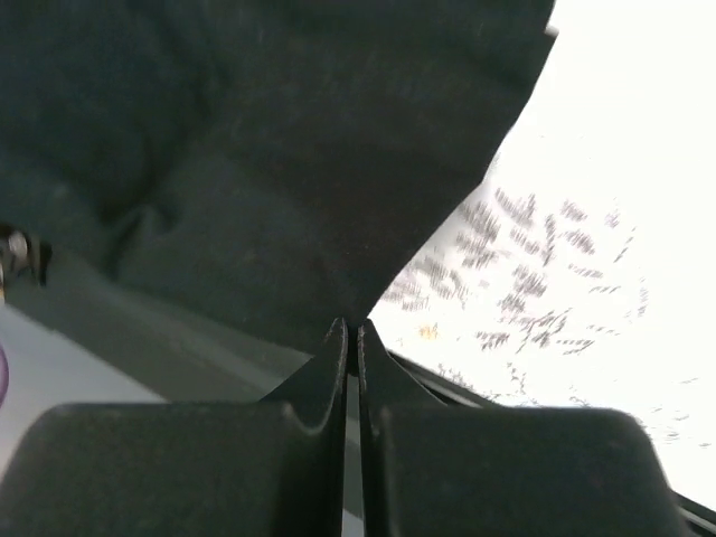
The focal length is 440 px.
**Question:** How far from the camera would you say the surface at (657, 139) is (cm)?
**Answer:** Its depth is about 18.8 cm.

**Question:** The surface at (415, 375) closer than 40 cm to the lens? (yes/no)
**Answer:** Yes.

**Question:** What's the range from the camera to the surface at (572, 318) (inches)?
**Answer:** The camera is 8.7 in from the surface at (572, 318).

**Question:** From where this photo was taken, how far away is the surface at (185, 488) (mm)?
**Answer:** Looks like 30 mm.

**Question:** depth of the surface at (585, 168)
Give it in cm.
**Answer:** 20.1 cm from the camera.

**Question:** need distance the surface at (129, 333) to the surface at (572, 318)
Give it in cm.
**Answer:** Straight line: 32.1 cm.

